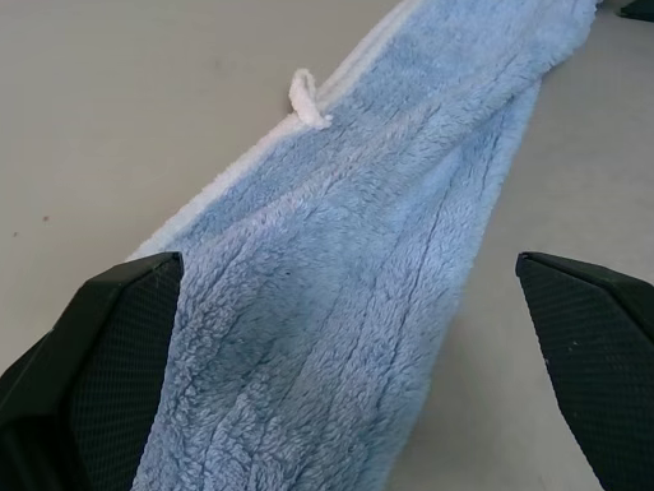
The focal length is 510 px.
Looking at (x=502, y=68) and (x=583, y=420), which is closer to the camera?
(x=583, y=420)

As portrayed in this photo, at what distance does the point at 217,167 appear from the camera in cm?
20.6

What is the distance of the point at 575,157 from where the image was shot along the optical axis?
20.8cm

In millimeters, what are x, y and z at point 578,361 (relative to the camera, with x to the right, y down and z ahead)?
(41, 19, 86)

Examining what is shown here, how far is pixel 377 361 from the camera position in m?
0.143

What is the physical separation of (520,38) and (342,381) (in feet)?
0.607

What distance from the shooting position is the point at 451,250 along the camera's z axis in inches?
6.69

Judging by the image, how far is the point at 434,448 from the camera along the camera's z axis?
13.5cm

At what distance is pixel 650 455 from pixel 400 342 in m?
0.081

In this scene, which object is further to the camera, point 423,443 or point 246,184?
point 246,184

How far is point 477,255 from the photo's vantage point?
17.8 centimetres

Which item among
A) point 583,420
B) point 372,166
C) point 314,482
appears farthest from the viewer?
point 372,166

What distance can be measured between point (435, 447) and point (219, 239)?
0.275 feet

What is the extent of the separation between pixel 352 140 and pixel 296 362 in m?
0.095

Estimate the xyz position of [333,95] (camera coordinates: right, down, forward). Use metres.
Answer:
(0.003, -0.066, 0.217)

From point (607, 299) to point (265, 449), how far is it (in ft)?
0.277

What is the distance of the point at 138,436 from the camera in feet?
0.250

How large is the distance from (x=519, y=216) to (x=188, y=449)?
0.455ft

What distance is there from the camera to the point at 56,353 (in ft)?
0.202

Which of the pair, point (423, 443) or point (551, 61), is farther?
point (551, 61)

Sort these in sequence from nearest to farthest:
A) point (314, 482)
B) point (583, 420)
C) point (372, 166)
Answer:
point (583, 420) → point (314, 482) → point (372, 166)

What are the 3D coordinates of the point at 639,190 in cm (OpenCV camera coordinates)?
(12.0, -2.1, 19.8)

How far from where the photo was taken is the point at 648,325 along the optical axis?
0.071 metres
